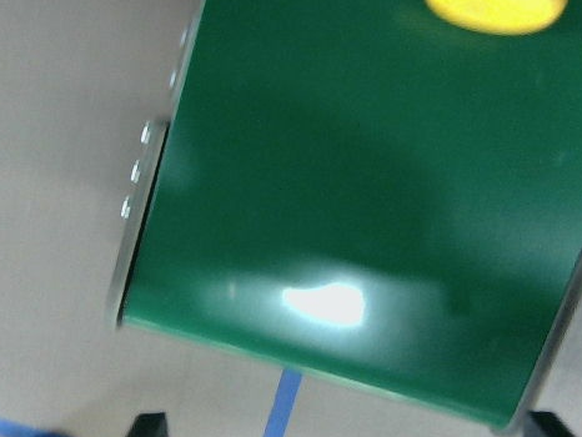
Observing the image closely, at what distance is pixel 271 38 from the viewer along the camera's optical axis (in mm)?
189

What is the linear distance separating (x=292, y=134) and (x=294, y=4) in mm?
42

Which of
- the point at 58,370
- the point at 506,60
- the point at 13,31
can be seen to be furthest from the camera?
the point at 58,370

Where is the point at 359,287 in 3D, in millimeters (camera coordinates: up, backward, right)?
(-25, -205, 24)

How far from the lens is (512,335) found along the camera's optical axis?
0.679 feet

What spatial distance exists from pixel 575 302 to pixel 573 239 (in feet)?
0.081

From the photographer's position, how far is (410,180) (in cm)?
19.7

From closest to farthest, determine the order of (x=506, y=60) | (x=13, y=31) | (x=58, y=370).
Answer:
1. (x=506, y=60)
2. (x=13, y=31)
3. (x=58, y=370)

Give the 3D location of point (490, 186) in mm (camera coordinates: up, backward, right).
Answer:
(11, -197, 68)

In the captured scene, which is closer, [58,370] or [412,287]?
[412,287]

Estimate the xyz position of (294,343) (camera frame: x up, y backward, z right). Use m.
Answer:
(-0.045, -0.210, 0.001)

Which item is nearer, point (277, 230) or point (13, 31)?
point (277, 230)

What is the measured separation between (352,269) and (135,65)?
140 millimetres

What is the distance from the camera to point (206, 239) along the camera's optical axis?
0.666 feet

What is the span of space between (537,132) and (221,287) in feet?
0.398

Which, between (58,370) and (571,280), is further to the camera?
(58,370)

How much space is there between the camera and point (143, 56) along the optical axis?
261mm

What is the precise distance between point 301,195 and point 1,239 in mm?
162

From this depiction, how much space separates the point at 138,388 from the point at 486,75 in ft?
0.715

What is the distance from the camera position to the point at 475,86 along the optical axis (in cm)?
19.0

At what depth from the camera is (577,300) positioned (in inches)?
8.13

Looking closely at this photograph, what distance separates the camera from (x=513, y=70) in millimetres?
189

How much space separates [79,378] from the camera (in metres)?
0.290
